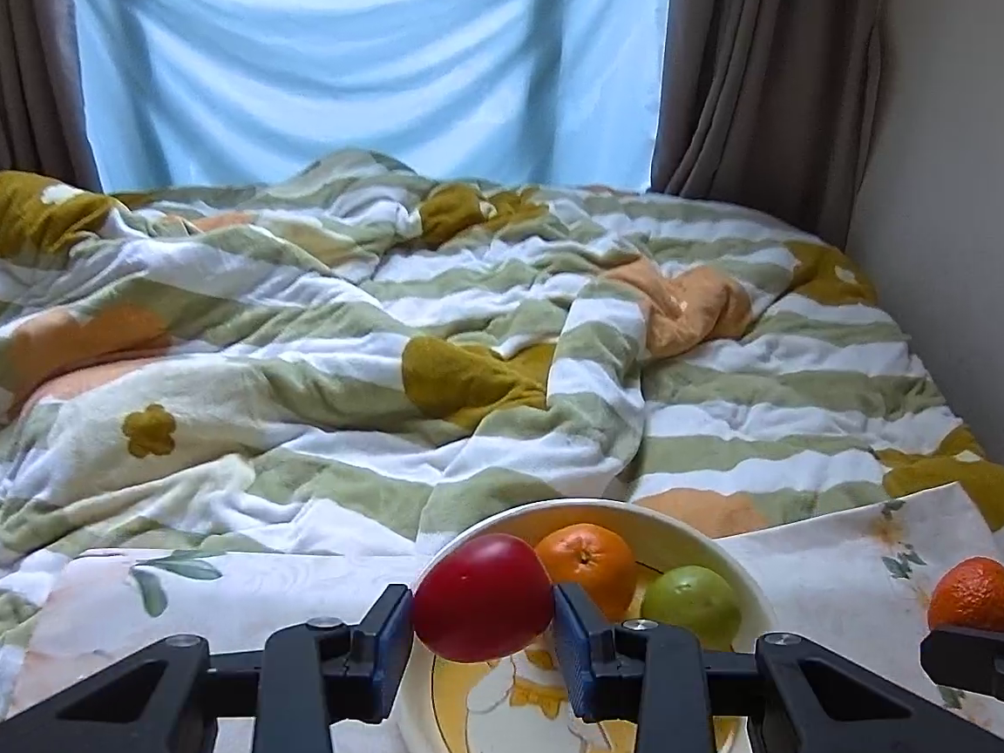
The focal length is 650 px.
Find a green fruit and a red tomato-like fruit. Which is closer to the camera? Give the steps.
Green fruit: pixel (695, 600), depth ≈ 29.1 cm
Red tomato-like fruit: pixel (482, 604), depth ≈ 13.5 cm
Comparison: 13.5 < 29.1
Answer: red tomato-like fruit
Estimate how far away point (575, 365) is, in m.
0.70
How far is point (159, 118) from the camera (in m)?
1.20
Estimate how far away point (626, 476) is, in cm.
66.4
